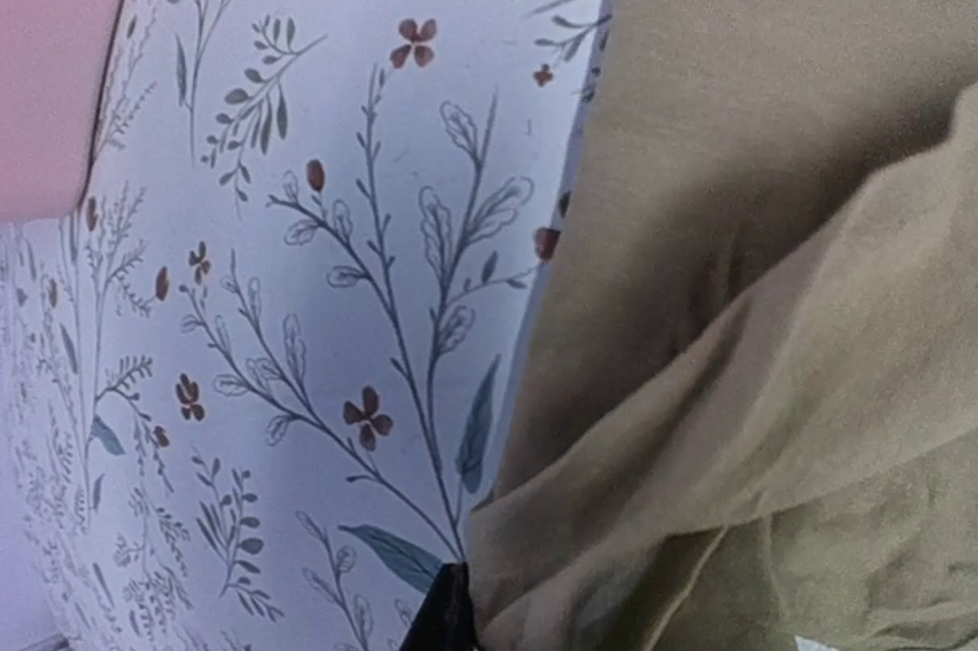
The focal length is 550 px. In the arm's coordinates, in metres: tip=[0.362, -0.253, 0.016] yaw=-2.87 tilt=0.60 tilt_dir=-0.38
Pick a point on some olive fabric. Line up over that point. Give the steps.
Olive fabric: pixel (755, 460)
Spot straight below the gripper: (513, 563)
Error right in the picture ≈ 0.042 m
Error up in the picture ≈ 0.029 m
Picture right, in the arm's axes = (cos(yaw), sin(yaw)) = (cos(-2.87), sin(-2.87)) = (-0.963, -0.268)
Picture up, in the arm's axes = (-sin(yaw), cos(yaw)) = (0.268, -0.963)
Move = error right × picture right + error up × picture up = 0.042 × (-0.963, -0.268) + 0.029 × (0.268, -0.963) = (-0.033, -0.039) m
Target = tip + move = (0.362, -0.253) + (-0.033, -0.039) = (0.329, -0.292) m
Length of the move = √((-0.033)² + (-0.039)²) = 0.051 m
Lined up before moving (within 0.02 m)? 0.051 ≥ 0.02, so no
